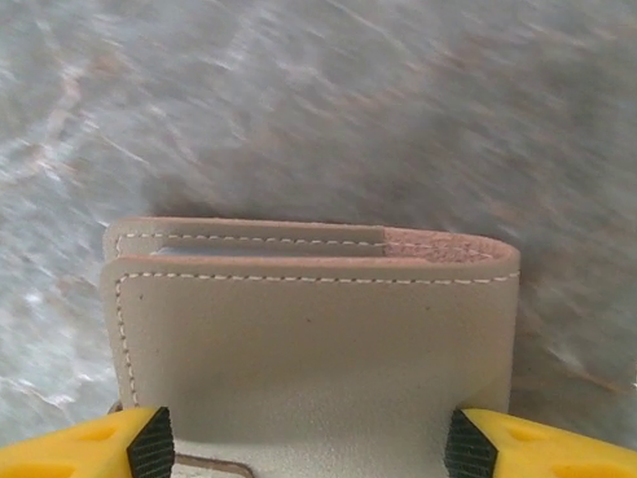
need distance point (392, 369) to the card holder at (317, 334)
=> 1.4 cm.
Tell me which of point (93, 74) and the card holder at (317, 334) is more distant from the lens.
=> Point (93, 74).
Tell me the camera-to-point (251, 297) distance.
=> 8.8 cm.
